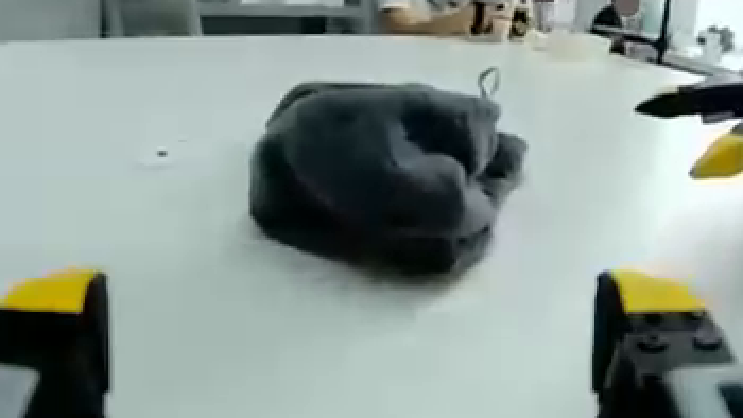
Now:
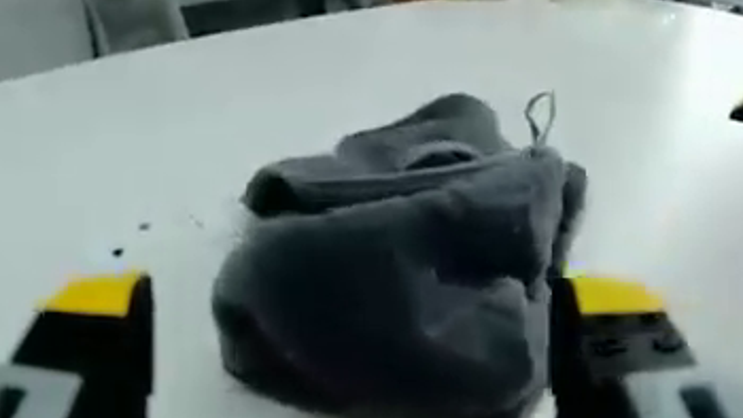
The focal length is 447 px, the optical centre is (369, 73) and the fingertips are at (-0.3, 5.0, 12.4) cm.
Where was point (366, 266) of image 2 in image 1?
[360, 116]
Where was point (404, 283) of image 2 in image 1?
[384, 130]
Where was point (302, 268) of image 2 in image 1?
[322, 111]
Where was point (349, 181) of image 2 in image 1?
[355, 87]
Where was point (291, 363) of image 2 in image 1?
[303, 185]
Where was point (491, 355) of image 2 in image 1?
[436, 183]
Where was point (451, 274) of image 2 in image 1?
[413, 137]
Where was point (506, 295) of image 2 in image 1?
[448, 164]
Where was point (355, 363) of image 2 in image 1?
[349, 184]
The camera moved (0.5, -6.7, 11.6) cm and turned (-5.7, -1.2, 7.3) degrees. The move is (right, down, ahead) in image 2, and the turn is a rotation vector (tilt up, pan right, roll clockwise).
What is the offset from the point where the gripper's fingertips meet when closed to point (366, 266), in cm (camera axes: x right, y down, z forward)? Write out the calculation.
In image 1: (360, 116)
Lens distortion: small
With the camera's turn undone = (360, 116) rotated by (5.7, 1.2, -7.3) degrees = (372, 72)
Parallax in y = 72 - 266 = -194 px
Pixels from centre = 72 - 73 = -1 px
Depth = (focal length × move down - pixels from centre × move ahead) / parallax = (447 × (-6.7) - (-1) × 11.6) / (-194) = (-2994.9 - (-11.6)) / (-194) = -2983.3 / (-194) = 15.4 cm
Right of the camera ≈ -0.1 cm
Down from the camera ≈ 7.1 cm
Offset = (right, down, depth) - fingertips = (-0.1, 7.1, 15.4) - (-0.3, 5.0, 12.4) = (0.2, 2.1, 3.0) cm
Would the fingertips close on that exact spot? no
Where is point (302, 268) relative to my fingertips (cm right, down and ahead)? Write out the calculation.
In image 1: (322, 111)
Lens distortion: significant, but it mostly cancels in the depth
With the camera's turn undone = (322, 111) rotated by (5.7, 1.2, -7.3) degrees = (334, 72)
Parallax in y = 72 - 268 = -196 px
Pixels from centre = 72 - 73 = -1 px
Depth = (focal length × move down - pixels from centre × move ahead) / parallax = (447 × (-6.7) - (-1) × 11.6) / (-196) = (-2994.9 - (-11.6)) / (-196) = -2983.3 / (-196) = 15.2 cm
Right of the camera ≈ -2.4 cm
Down from the camera ≈ 7.1 cm
Offset = (right, down, depth) - fingertips = (-2.4, 7.1, 15.2) - (-0.3, 5.0, 12.4) = (-2.1, 2.1, 2.8) cm
Would the fingertips close on that exact spot? no
